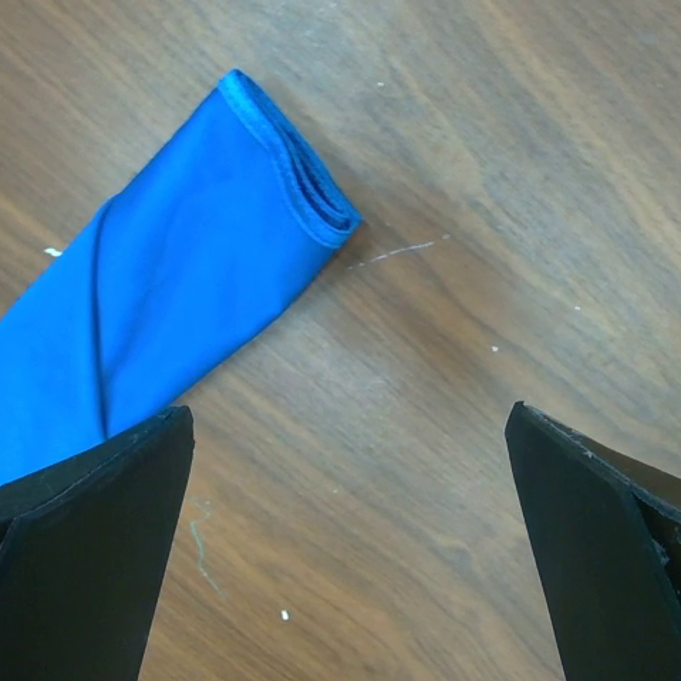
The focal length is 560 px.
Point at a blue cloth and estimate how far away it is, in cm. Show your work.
Pixel: (192, 259)
Edge pixels: (55, 260), (189, 386)
Span in pixels = √((189 - 55)² + (386 - 260)²) = 184 px
Physical span ≈ 7.9 cm
Distance = focal length × physical span / span in pixels = 560 × 7.9 / 184 = 24.0 cm
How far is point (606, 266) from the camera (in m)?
0.227
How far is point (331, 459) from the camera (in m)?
0.265
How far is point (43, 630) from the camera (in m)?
0.079
